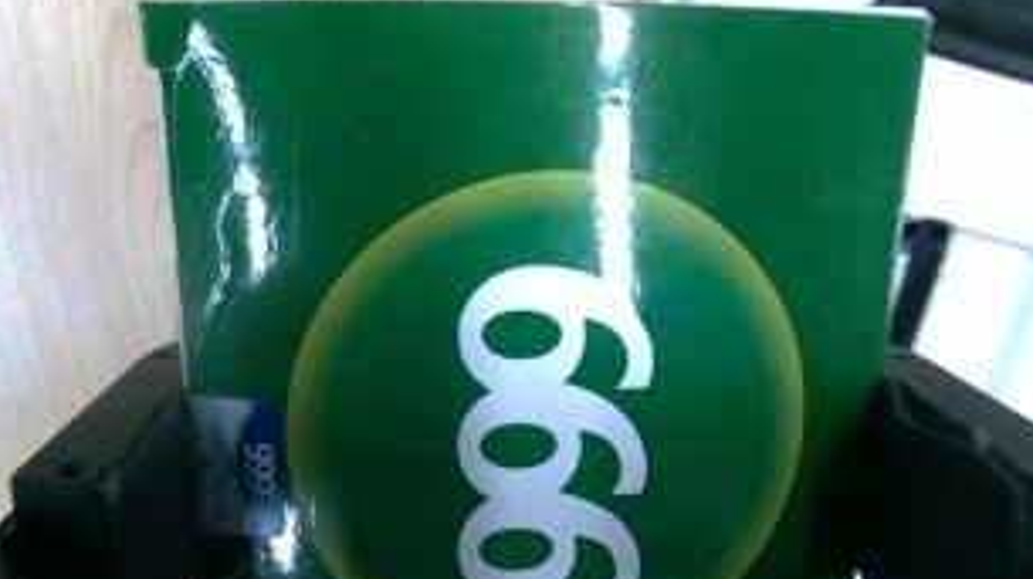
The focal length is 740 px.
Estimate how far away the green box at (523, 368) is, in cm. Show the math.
Physical size: about 7.3 cm
Endpoints: (189, 366), (879, 371)
Size in pixels = sqrt((879 - 189)^2 + (371 - 366)^2) = 690 px
Depth = focal length * physical size / size in pixels = 740 * 7.3 / 690 = 7.8 cm
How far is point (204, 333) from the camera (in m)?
0.076
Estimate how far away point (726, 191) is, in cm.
7.2
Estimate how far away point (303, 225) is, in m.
0.072
